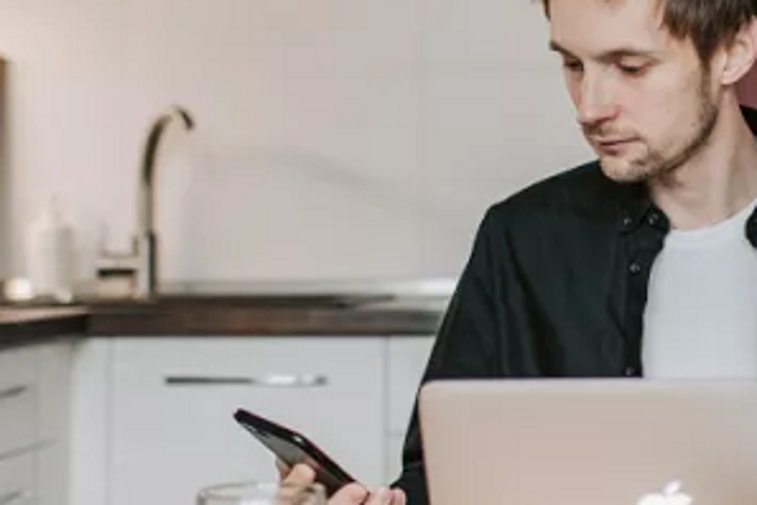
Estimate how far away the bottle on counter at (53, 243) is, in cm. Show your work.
Opposite edges: (50, 196), (50, 298)
True size ≈ 20.4 cm
Apparent size = 298 − 196 = 102 px
Focal length ≈ 1670 px
Distance from the camera = focal length × true size / apparent size = 1670 × 20.4 / 102 = 334.0 cm
